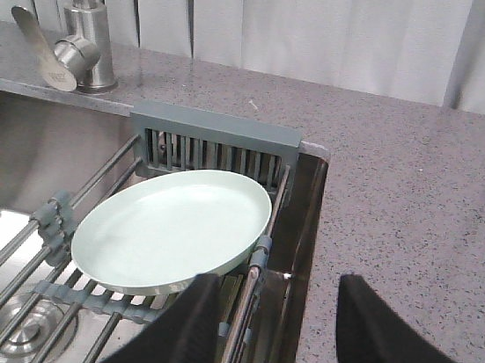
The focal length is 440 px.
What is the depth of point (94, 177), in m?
0.429
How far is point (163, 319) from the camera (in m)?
0.089
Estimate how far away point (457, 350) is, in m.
0.284
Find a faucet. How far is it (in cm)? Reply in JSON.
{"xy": [79, 63], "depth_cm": 46.9}
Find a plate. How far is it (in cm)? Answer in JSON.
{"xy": [174, 228], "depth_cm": 43.1}
